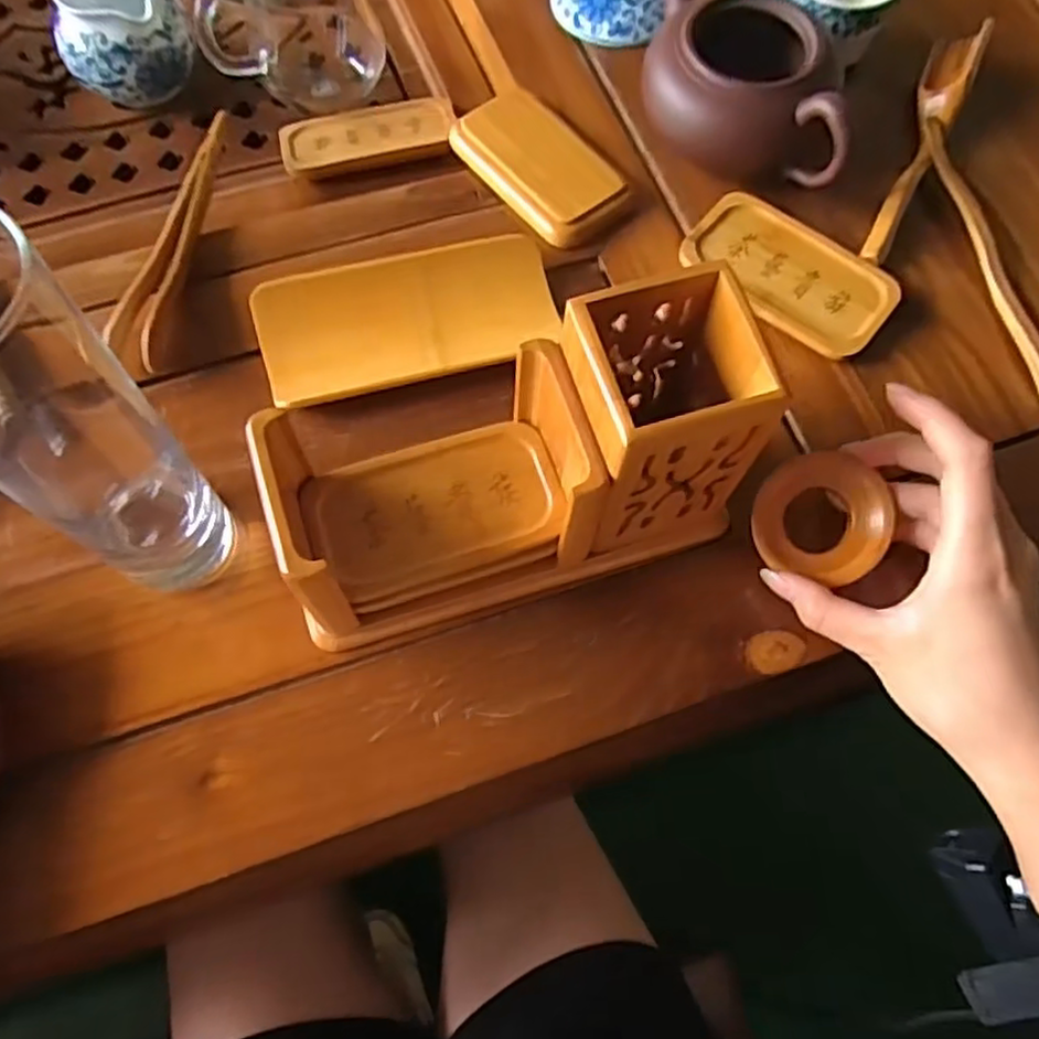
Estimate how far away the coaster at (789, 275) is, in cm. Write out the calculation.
Endpoints: (700, 220), (881, 328)
True span ~ 11.1 cm
Apparent span = sqrt((881 - 700)**2 + (328 - 220)**2) = 211 px
Focal length ~ 740 px
Depth = focal length * true span / apparent span = 740 * 11.1 / 211 = 38.9 cm
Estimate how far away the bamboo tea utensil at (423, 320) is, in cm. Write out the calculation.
Endpoints: (259, 351), (547, 285)
True span ~ 15.0 cm
Apparent span = sqrt((547 - 259)**2 + (351 - 285)**2) = 295 px
Depth = focal length * true span / apparent span = 740 * 15.0 / 295 = 37.6 cm
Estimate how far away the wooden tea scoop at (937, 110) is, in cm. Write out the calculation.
Endpoints: (965, 37), (877, 265)
True span ~ 13.5 cm
Apparent span = sqrt((965 - 877)**2 + (265 - 37)**2) = 244 px
Depth = focal length * true span / apparent span = 740 * 13.5 / 244 = 40.9 cm
